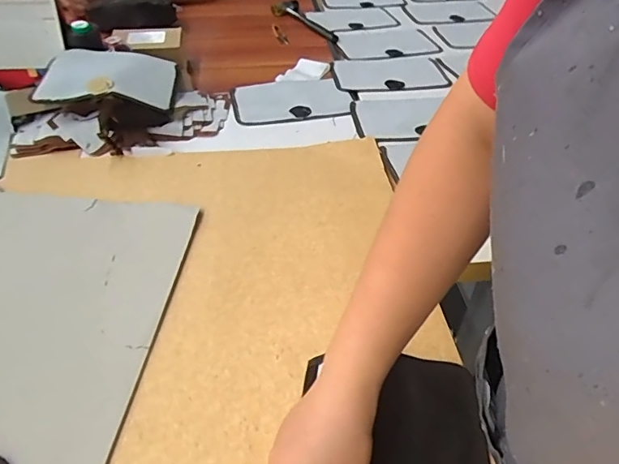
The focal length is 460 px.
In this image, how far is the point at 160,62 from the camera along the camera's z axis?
0.798m

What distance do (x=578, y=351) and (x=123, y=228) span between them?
52.3 centimetres

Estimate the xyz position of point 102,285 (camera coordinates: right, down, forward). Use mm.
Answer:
(-229, 59, 512)

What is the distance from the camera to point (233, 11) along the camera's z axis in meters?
1.130

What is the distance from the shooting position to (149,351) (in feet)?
1.488

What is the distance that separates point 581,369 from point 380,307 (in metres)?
0.168

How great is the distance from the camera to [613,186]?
0.157 m

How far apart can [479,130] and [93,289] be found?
42.8 cm

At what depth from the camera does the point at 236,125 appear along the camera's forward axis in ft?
2.507

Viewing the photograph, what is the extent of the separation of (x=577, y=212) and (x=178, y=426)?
1.190 ft

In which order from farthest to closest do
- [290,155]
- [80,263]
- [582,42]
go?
[290,155]
[80,263]
[582,42]

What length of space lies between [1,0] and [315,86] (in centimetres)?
52.5

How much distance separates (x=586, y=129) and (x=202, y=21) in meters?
1.078

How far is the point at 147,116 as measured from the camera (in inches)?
27.76

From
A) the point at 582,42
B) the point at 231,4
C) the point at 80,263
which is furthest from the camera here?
the point at 231,4

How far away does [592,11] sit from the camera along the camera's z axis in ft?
0.579

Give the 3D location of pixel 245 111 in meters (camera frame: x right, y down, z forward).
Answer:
(-0.109, -0.206, 0.789)

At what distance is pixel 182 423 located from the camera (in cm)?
40.5

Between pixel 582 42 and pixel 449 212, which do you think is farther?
pixel 449 212

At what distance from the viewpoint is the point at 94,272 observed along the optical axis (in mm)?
521

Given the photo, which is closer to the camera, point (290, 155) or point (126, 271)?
point (126, 271)

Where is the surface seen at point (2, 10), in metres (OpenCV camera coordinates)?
(-0.488, -0.352, 0.733)

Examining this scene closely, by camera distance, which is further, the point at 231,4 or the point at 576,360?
the point at 231,4
